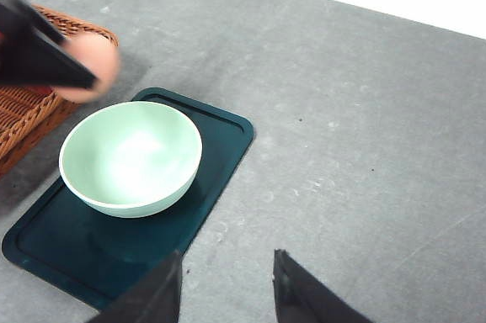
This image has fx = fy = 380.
Could you estimate how far the basket at column 13, row 132 is from the camera?
A) 94.8 centimeters B) 38.1 centimeters C) 60.1 centimeters D) 149.5 centimeters
Answer:
B)
Estimate depth: the tan egg at column 89, row 48.
A) 30.2 centimeters B) 70.5 centimeters C) 46.1 centimeters D) 107.7 centimeters
Answer:
A)
Width of the bowl at column 130, row 157 please.
A) 30.9 centimeters B) 47.0 centimeters C) 20.3 centimeters D) 13.3 centimeters
Answer:
D)
